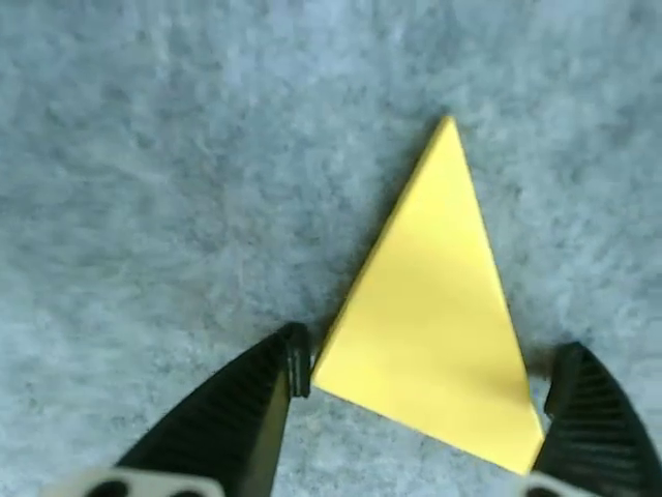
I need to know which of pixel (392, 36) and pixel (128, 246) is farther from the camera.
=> Pixel (128, 246).
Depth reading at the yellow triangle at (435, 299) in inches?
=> 3.9 inches.
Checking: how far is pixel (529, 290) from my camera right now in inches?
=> 4.0 inches.
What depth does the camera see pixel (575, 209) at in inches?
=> 3.7 inches.
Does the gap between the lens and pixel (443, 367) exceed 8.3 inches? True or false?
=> False.
